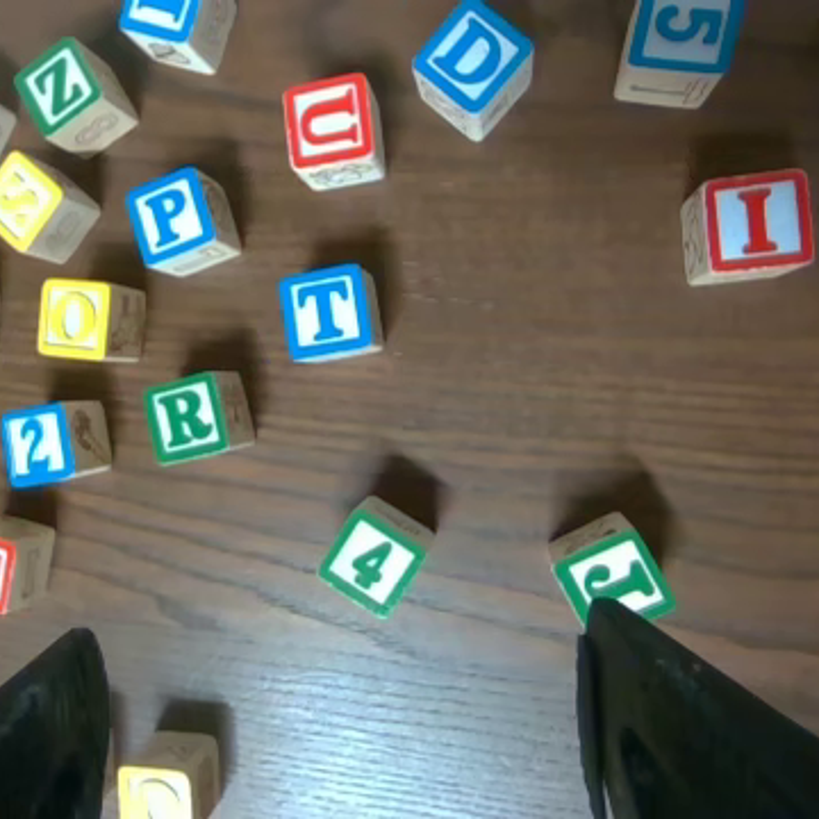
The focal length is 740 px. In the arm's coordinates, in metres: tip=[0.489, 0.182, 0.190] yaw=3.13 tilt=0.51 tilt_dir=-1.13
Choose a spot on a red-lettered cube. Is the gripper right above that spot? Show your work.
Red-lettered cube: pixel (747, 212)
Spot straight below the gripper: (443, 510)
Offset right in the picture: about 0.097 m
Offset up in the picture: about 0.099 m
Picture right, in the arm's axes = (cos(yaw), sin(yaw)) = (cos(3.13), sin(3.13)) = (-1.000, 0.012)
Picture up, in the arm's axes = (-sin(yaw), cos(yaw)) = (-0.012, -1.000)
Move = offset right * picture right + offset up * picture up = 0.097 * (-1.000, 0.012) + 0.099 * (-0.012, -1.000) = (-0.098, -0.098) m
Goal = tip + move = (0.489, 0.182) + (-0.098, -0.098) = (0.391, 0.084) m
Length of the move = sqrt((-0.098)^2 + (-0.098)^2) = 0.139 m
Lined up (within 0.02 m)? 0.139 >= 0.02, so no
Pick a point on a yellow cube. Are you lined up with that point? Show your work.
Yellow cube: pixel (94, 310)
Spot straight below the gripper: (443, 510)
Offset right in the picture: about -0.130 m
Offset up in the picture: about 0.075 m
Picture right, in the arm's axes = (cos(yaw), sin(yaw)) = (cos(3.13), sin(3.13)) = (-1.000, 0.012)
Picture up, in the arm's axes = (-sin(yaw), cos(yaw)) = (-0.012, -1.000)
Move = offset right * picture right + offset up * picture up = -0.130 * (-1.000, 0.012) + 0.075 * (-0.012, -1.000) = (0.129, -0.077) m
Goal = tip + move = (0.489, 0.182) + (0.129, -0.077) = (0.618, 0.105) m
Length of the move = sqrt(0.129^2 + (-0.077)^2) = 0.150 m
Lined up (within 0.02 m)? 0.150 >= 0.02, so no
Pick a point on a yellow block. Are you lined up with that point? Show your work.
Yellow block: pixel (19, 201)
Spot straight below the gripper: (443, 510)
Offset right in the picture: about -0.162 m
Offset up in the picture: about 0.120 m
Picture right, in the arm's axes = (cos(yaw), sin(yaw)) = (cos(3.13), sin(3.13)) = (-1.000, 0.012)
Picture up, in the arm's axes = (-sin(yaw), cos(yaw)) = (-0.012, -1.000)
Move = offset right * picture right + offset up * picture up = -0.162 * (-1.000, 0.012) + 0.120 * (-0.012, -1.000) = (0.161, -0.122) m
Goal = tip + move = (0.489, 0.182) + (0.161, -0.122) = (0.650, 0.060) m
Length of the move = sqrt(0.161^2 + (-0.122)^2) = 0.202 m
Lined up (within 0.02 m)? 0.202 >= 0.02, so no
